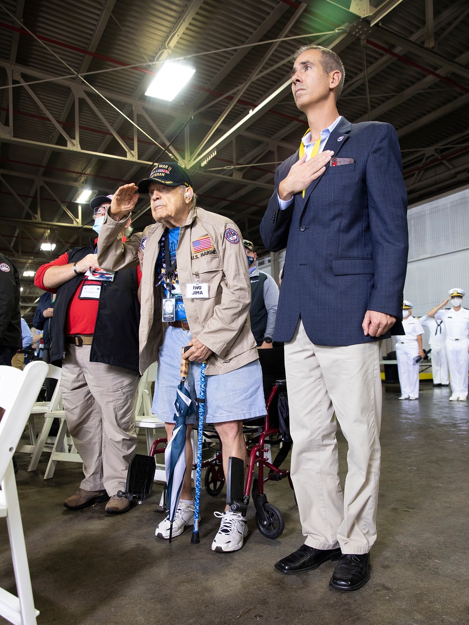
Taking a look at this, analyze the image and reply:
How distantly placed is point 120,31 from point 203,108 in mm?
1855

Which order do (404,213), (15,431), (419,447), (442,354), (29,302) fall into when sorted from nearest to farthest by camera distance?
(15,431), (404,213), (419,447), (442,354), (29,302)

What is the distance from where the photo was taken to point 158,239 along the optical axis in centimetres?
239

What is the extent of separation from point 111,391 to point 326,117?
1906mm

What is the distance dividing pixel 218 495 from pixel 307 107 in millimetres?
2279

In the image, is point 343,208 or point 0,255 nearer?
point 343,208

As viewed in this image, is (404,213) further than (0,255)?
No

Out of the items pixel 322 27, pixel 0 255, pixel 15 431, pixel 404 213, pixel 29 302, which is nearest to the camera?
pixel 15 431

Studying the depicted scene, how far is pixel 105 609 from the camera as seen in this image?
5.25ft

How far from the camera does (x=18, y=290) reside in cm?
346

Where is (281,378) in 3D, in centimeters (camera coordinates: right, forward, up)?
(30, 298, -41)

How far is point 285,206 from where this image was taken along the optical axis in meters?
1.89

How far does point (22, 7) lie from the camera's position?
6055mm

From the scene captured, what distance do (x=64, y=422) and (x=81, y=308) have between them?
128 centimetres

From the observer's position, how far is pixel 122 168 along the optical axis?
11.7m

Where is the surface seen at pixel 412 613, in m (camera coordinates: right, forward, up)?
(0.56, 1.50, -0.95)

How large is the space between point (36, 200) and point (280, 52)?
364 inches

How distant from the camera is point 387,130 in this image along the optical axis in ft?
5.66

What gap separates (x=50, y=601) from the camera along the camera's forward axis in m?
1.67

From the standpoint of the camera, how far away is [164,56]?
681cm

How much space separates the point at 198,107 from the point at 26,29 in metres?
3.28

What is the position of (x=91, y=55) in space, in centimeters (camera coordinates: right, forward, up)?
(-210, 698, 380)

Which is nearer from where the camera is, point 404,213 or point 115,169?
point 404,213
